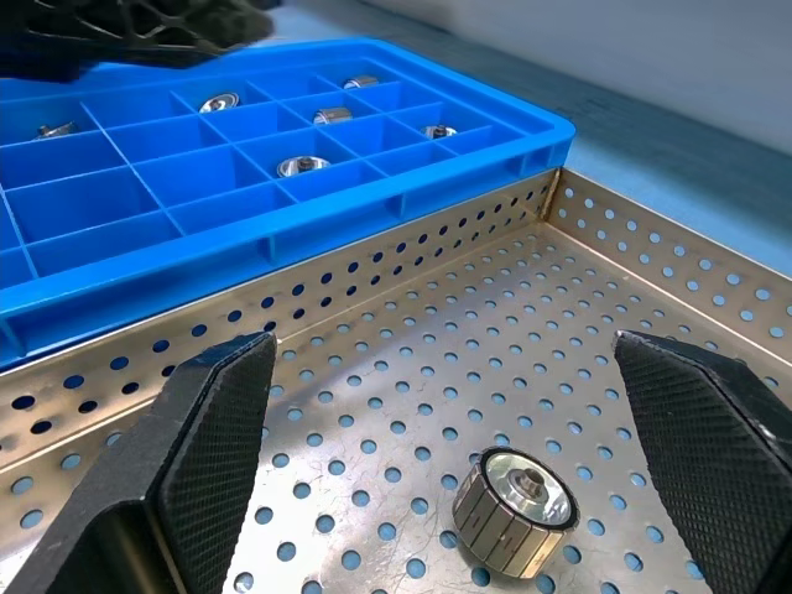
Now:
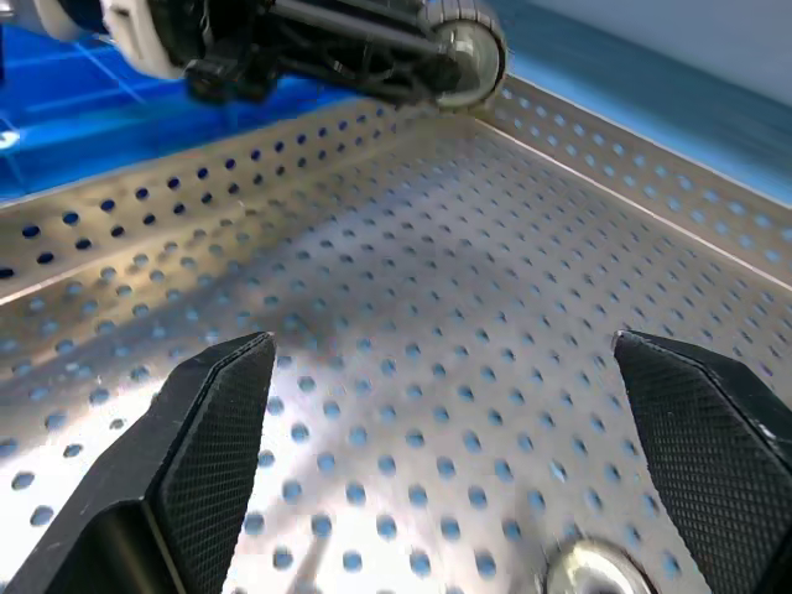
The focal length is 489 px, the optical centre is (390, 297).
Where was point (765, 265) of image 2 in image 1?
out of view
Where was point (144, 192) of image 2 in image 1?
[159, 339]
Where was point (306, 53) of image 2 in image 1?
moved
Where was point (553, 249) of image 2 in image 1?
hidden
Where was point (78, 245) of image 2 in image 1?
[76, 403]
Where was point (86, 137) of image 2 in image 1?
[89, 289]
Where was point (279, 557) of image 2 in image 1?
out of view
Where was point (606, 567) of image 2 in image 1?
out of view
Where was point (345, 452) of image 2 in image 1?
out of view
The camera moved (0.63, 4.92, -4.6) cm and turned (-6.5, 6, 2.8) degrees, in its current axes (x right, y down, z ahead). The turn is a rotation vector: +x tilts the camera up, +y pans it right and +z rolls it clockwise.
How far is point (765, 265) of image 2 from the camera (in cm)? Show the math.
Match in image 1: out of view, so can't triangulate
Depth ≈ 27.9 cm
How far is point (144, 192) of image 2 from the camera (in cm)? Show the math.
Match in image 1: (159, 339)
Lens distortion: small
Without the rotation = (159, 339) rotated by (6.5, -6, -2.8) degrees = (95, 297)
Shift in y = 297 - 192 = 105 px
Pixels from centre = 297 - 297 = 0 px
Depth = (focal length · move down - pixels from centre · move ahead) / shift = (489 · 4.92 - 0 · (-4.6)) / 105 = (2405.88 - 0) / 105 = 2405.88 / 105 = 22.9 cm
